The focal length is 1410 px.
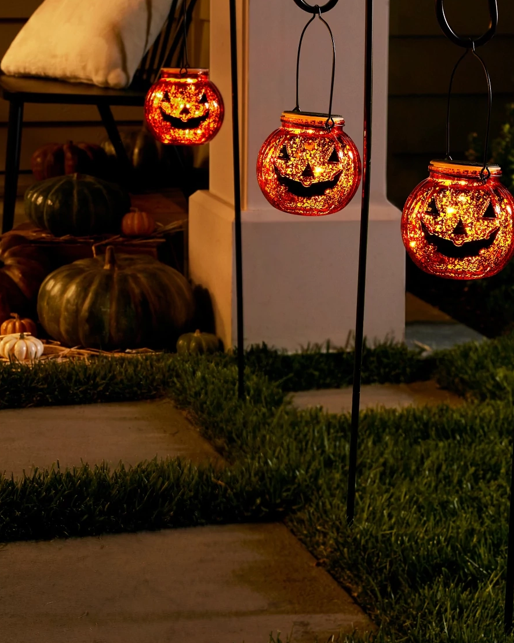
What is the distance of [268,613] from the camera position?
216 cm

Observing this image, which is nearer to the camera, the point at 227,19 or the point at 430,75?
the point at 227,19

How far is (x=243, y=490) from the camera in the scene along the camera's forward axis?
2566mm

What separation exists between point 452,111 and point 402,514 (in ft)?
9.33

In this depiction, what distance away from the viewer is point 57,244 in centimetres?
391

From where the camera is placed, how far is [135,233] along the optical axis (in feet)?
13.1

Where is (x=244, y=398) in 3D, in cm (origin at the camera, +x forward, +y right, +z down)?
(308, -3, 17)

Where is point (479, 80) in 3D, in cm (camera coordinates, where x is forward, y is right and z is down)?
(511, 81, -88)

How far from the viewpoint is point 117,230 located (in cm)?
410

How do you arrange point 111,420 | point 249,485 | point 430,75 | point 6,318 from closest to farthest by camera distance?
point 249,485
point 111,420
point 6,318
point 430,75

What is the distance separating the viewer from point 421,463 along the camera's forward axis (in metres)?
2.72

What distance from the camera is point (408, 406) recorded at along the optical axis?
3.10 metres

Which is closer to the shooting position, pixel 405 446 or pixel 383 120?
pixel 405 446

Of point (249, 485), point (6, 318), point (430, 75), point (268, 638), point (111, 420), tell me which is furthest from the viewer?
point (430, 75)

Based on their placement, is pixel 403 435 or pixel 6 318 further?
pixel 6 318

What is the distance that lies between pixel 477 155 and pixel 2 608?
2.88m

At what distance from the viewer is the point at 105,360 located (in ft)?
11.1

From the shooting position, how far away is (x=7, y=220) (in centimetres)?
437

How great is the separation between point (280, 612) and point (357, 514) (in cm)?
32

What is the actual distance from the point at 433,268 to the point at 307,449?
67cm

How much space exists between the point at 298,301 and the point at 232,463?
82 centimetres

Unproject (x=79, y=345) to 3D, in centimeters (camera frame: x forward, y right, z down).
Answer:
(357, -44, 6)

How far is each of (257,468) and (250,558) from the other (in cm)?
29
